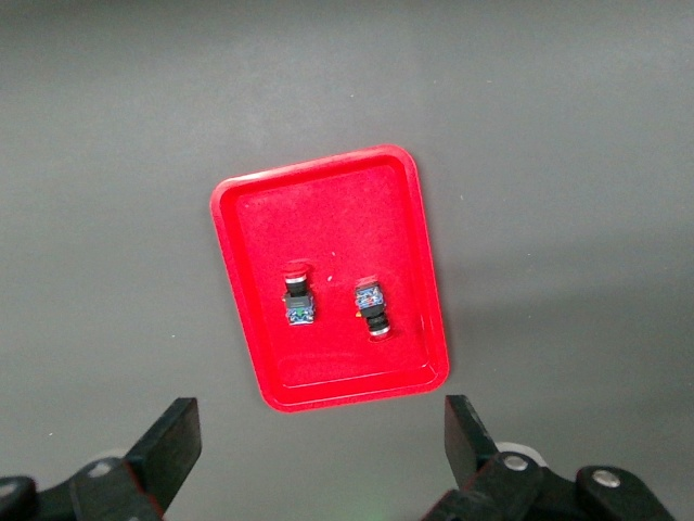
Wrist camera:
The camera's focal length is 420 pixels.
To reach the red tray located at 244,232, the hand has to go left.
For the fingertips to be even with the red tray located at 244,232, the arm must advance 16.2 inches.
The up/down move of the end effector in its own frame that lines it up with the red tray located at 244,232 is 2.8 inches up.
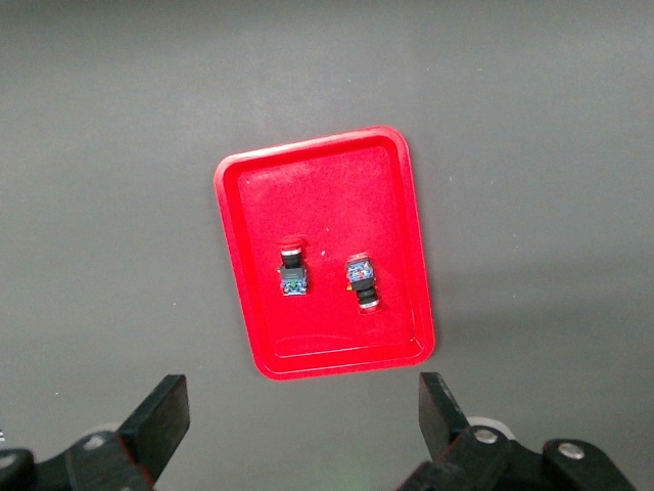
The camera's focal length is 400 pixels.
To reach the tray located at 337,353, the hand has to go right.
For the fingertips to be even with the tray located at 337,353, the arm must advance 16.7 inches.
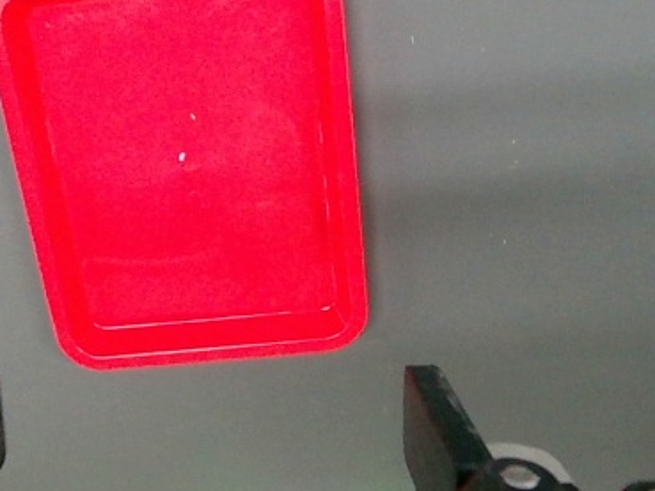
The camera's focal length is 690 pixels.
To reach the red tray located at 181,155, the hand has to go left.
For the fingertips to be even with the red tray located at 181,155, the arm must advance 15.8 inches.
